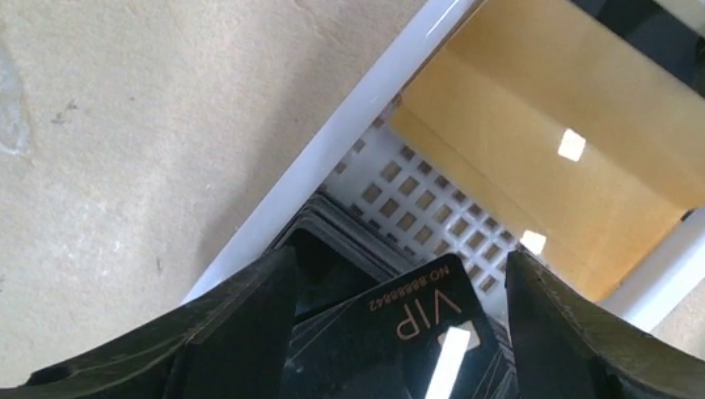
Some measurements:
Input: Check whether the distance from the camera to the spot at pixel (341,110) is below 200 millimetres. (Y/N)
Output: Y.
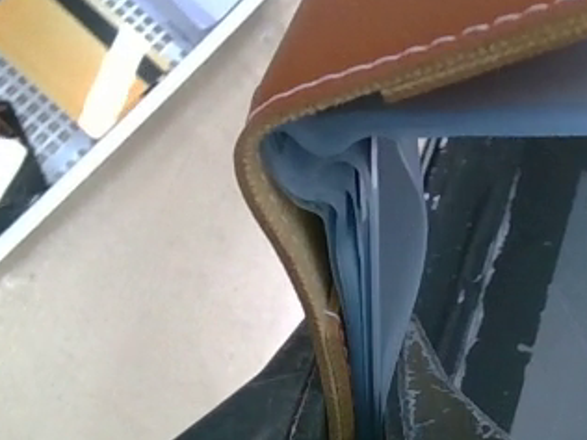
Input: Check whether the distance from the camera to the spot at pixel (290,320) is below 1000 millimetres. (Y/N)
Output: Y.
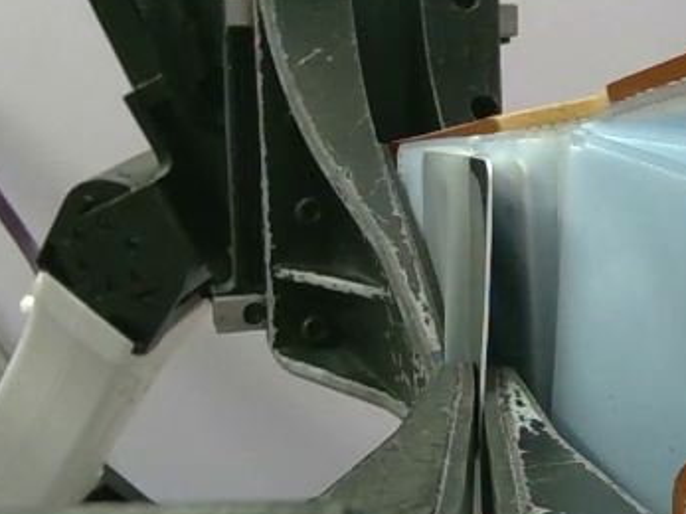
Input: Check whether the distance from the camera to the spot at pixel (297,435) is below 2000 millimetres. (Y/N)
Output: Y.
